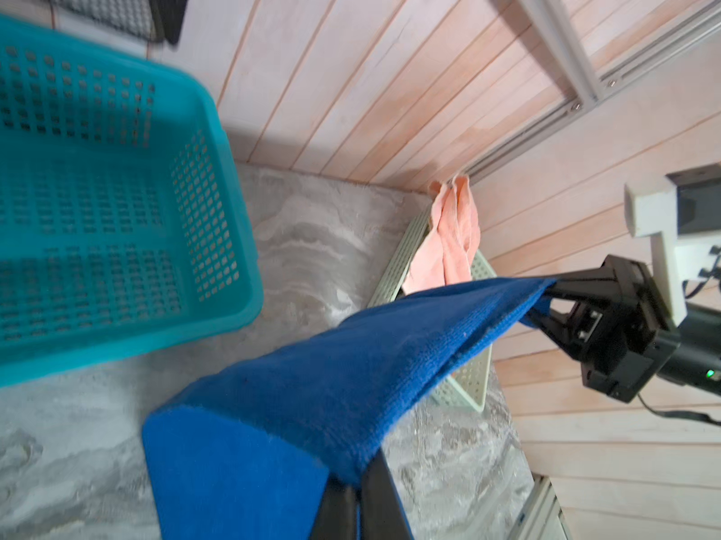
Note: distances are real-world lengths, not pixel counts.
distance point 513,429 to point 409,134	67 cm.
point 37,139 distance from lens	30 cm.
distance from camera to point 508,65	50 cm.
